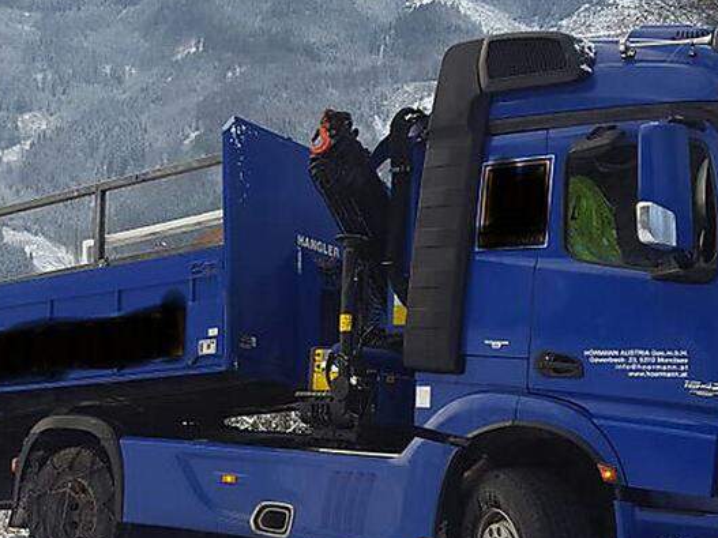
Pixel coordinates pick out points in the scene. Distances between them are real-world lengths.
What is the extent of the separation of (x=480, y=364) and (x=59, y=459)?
355 cm

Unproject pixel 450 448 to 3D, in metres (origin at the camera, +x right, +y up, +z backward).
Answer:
(0.48, -0.96, -6.55)

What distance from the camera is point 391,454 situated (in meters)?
6.89

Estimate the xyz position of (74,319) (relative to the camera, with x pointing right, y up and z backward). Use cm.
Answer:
(-202, -36, -850)

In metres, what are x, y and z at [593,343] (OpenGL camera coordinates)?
(1.15, -0.37, -6.14)

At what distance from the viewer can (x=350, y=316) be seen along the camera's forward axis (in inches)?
293

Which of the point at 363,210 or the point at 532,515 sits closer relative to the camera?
the point at 532,515

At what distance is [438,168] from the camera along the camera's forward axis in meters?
6.89

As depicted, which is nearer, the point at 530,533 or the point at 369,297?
the point at 530,533

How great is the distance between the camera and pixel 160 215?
8.36 metres

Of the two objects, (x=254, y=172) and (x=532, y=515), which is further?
(x=254, y=172)

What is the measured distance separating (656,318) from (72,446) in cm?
451

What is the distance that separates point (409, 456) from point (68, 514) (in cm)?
300

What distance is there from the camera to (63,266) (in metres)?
8.86

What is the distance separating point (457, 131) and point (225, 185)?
1.69 metres

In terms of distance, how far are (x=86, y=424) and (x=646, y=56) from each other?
4.41m

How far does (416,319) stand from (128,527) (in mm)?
2817

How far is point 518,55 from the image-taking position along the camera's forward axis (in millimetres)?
6797

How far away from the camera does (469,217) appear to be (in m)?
6.70

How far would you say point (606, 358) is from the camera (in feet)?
20.0

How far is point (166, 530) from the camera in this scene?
27.8ft
